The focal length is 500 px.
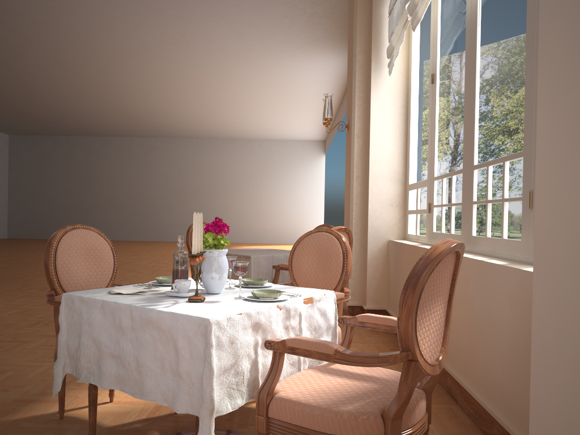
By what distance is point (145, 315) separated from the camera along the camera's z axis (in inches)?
64.9

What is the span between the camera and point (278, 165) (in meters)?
19.3

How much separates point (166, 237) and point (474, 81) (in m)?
17.5

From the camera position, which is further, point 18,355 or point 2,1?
point 2,1

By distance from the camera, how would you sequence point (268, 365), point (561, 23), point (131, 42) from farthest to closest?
point (131, 42) > point (268, 365) > point (561, 23)

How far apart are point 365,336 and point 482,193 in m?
1.86

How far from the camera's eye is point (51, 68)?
1042 cm

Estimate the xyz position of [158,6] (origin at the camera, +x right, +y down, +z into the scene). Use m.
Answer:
(-1.90, -3.13, 7.24)

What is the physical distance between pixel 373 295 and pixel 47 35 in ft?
23.9

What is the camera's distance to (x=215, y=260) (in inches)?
76.6

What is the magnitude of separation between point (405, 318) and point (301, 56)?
28.4 feet

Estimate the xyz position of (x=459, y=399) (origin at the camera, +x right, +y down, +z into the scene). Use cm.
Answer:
(90, 94, 267)

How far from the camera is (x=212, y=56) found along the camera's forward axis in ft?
31.1

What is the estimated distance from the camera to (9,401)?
2619 mm

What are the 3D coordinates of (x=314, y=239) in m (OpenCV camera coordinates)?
(0.13, 0.09, 2.81)

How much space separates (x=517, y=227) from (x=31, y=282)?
6.74m

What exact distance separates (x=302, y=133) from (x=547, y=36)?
55.4 ft

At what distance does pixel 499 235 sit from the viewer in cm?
259

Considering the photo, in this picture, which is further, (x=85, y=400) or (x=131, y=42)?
(x=131, y=42)

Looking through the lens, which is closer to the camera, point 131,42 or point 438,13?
point 438,13

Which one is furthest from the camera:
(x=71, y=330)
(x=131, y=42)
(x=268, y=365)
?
(x=131, y=42)

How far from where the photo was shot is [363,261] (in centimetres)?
493

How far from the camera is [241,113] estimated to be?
14580 mm
